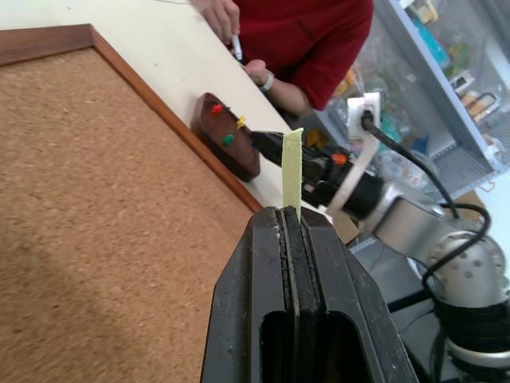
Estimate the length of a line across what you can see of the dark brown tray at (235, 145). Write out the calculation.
Actual size ≈ 9.6 cm
Edge pixels: (197, 105), (259, 171)
Apparent size = √((259 − 197)² + (171 − 105)²) = 91 px
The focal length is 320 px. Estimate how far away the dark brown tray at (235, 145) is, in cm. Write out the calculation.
Depth = focal length × actual size ÷ apparent size = 320 × 9.6 ÷ 91 = 33.8 cm
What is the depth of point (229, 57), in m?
0.575
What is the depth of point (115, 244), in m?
0.154
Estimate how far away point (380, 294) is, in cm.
6.4
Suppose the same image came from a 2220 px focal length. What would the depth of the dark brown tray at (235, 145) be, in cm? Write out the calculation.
Depth = focal length × actual size ÷ apparent size = 2220 × 9.6 ÷ 91 = 234.2 cm
